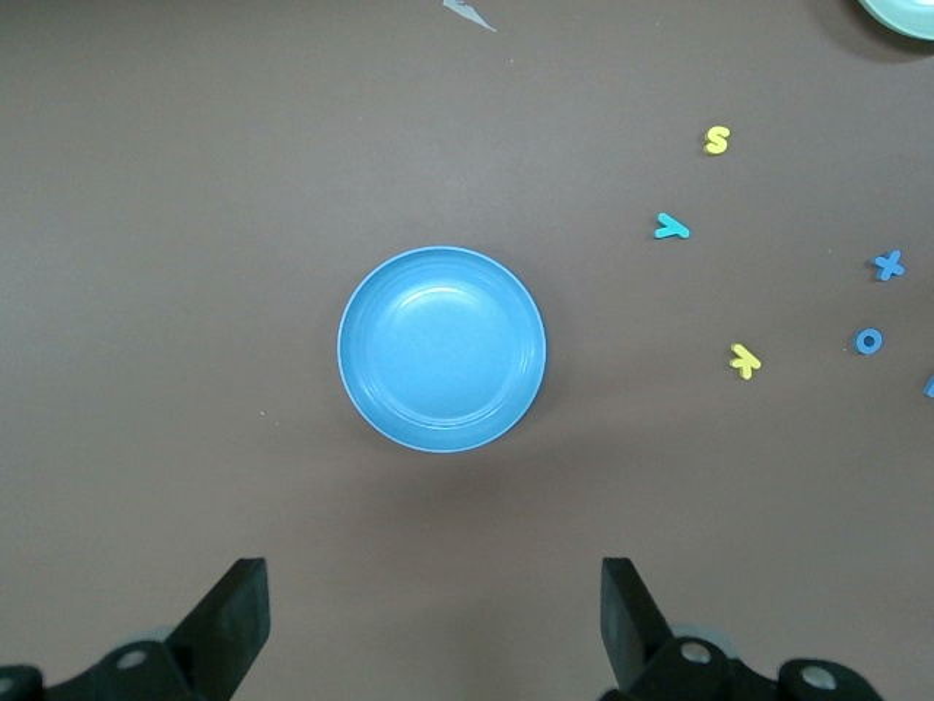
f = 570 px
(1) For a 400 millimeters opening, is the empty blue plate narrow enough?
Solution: Yes.
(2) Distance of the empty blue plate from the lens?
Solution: Roughly 552 millimeters.
